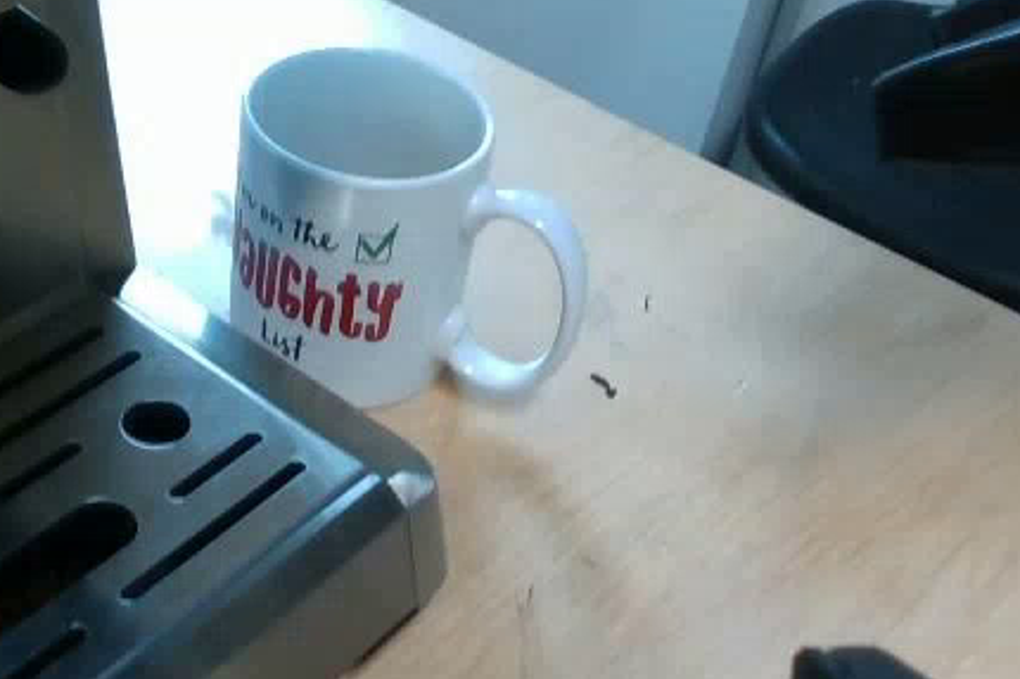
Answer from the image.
Work out how far the white mug is from the camera's viewpoint. (Unit: centimetres) A rough figure will do.
Answer: Somewhere near 43 cm.
Not the pixel distance, the real one: how far is the drip tray at (93, 523) from the white mug at (361, 205) in centimetres? A rough figure will do.
Answer: Estimated: 13 cm.
Tell me how wide the white mug is. (Unit: centimetres) A rough figure will do.
Answer: Looks like 11 cm.
